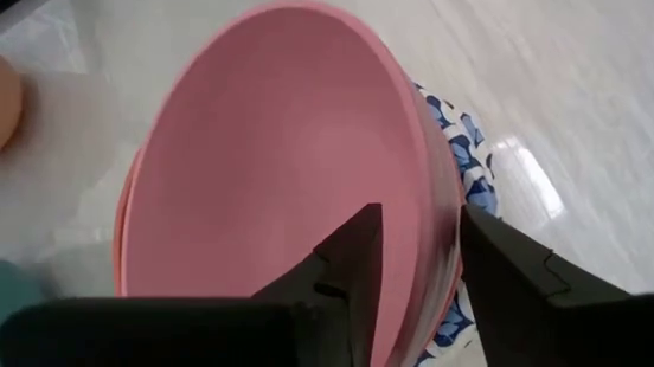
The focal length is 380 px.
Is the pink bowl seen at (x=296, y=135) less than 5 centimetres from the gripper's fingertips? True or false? False
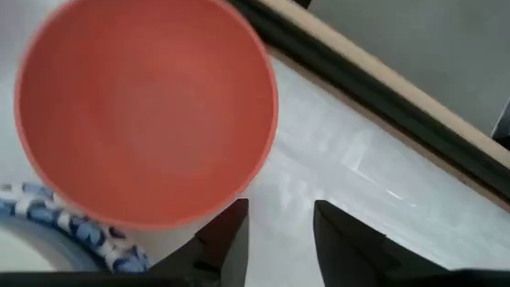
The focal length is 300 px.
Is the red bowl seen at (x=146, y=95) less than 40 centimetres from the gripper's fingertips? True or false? True
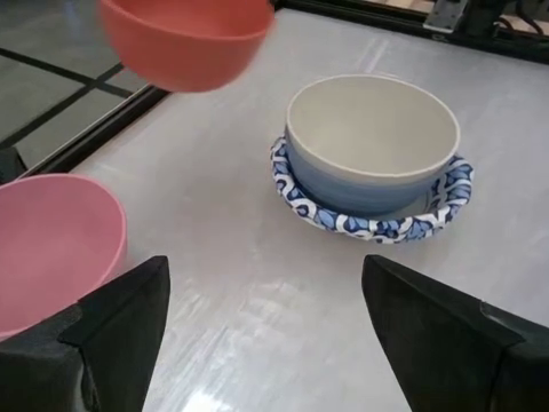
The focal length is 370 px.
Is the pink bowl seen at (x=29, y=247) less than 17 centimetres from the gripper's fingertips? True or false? False
